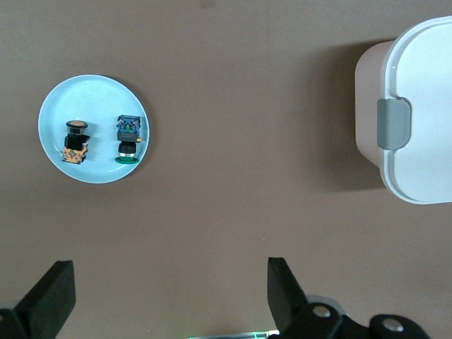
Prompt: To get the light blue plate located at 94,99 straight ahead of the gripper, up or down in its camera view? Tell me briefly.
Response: Up, in the image.

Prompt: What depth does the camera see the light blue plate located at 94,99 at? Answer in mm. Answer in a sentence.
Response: It's roughly 546 mm from the lens.

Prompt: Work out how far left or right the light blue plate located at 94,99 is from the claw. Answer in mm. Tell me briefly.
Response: 156 mm to the left, more or less.

